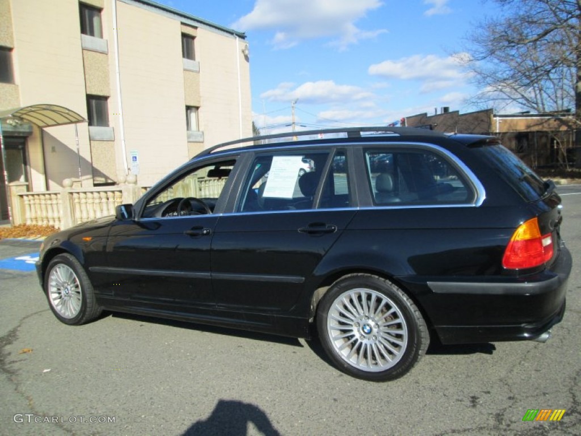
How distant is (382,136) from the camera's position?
3600 millimetres

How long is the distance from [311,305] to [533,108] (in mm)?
25749

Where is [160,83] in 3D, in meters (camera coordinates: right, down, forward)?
(-5.42, -5.61, 19.38)

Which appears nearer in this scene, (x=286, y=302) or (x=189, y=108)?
(x=286, y=302)

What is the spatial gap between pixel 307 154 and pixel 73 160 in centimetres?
1397

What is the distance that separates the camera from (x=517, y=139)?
113ft

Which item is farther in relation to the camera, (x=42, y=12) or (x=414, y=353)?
(x=42, y=12)

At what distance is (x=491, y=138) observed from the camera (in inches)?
144

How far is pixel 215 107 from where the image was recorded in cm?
2242

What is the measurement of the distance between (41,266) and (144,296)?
5.25 feet

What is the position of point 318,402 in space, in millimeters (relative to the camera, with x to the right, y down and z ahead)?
(189, 1241, 3123)

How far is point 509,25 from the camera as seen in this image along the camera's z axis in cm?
2375

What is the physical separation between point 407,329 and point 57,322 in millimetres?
3834

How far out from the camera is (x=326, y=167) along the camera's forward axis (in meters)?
3.67

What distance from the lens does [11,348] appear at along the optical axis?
4.32 m

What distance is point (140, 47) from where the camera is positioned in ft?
60.2

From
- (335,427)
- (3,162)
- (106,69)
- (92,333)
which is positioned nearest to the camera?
(335,427)

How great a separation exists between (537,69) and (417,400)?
24561 millimetres

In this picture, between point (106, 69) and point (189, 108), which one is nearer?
point (106, 69)

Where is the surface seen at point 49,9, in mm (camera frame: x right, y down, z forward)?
(-7671, -6607, 14727)

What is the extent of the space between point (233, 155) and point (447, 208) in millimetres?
1917

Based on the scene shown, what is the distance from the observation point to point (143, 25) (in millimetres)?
18453

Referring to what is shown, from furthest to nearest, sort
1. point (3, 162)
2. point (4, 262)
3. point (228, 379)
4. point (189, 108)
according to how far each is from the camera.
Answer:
1. point (189, 108)
2. point (3, 162)
3. point (4, 262)
4. point (228, 379)
